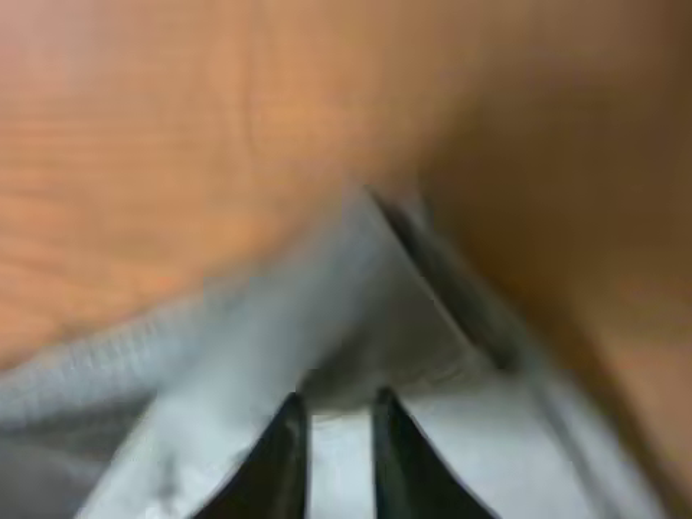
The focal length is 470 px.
Prompt: Let me know the depth of pixel (352, 424).
Response: 6.3 inches

Prompt: Would you say pixel (25, 289) or pixel (581, 326) is farther from the camera?
Response: Pixel (25, 289)

Prompt: What's the distance from my viewpoint to the grey fabric near (356, 309)?
Response: 6.3 inches

Prompt: What depth does the camera see pixel (413, 254) at?
Response: 6.1 inches

Prompt: Please determine how far apart pixel (352, 424) and the grey fabric near (356, 309) are.
Response: 1.6 inches

Prompt: Pixel (676, 358) is how far from the camera?
Response: 5.3 inches

Prompt: Pixel (113, 242) nearer to the lens than pixel (361, 30)?
Response: Nope

